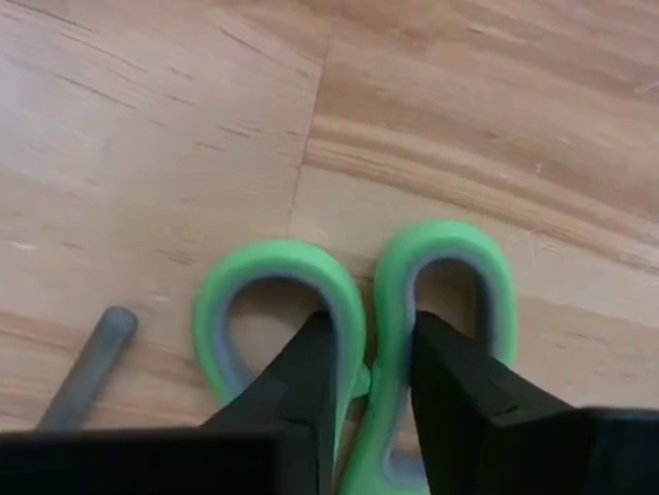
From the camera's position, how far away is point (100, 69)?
8.0cm

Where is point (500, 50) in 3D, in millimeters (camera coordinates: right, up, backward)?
(31, 35, -82)

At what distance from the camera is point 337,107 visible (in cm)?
8.3

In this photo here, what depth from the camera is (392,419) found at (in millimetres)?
103

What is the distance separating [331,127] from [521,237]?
0.143ft

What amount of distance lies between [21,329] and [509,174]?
0.102 metres

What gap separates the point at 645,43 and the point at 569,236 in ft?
0.121

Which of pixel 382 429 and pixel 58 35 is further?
pixel 382 429

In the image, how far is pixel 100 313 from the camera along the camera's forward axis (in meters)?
0.092

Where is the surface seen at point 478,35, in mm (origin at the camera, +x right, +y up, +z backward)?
(26, 37, -81)

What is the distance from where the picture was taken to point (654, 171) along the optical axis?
89mm

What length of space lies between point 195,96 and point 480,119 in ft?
0.172

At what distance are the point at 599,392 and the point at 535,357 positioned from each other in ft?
0.060

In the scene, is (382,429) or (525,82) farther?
(382,429)

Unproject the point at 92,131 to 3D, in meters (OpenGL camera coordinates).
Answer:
(-0.043, 0.021, -0.082)

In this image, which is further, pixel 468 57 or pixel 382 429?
pixel 382 429

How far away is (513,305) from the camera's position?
0.304 feet

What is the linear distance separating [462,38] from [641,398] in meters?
0.088

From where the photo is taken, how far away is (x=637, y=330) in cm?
9.8

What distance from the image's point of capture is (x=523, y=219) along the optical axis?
9.0 cm

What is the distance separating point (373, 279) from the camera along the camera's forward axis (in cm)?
9.2
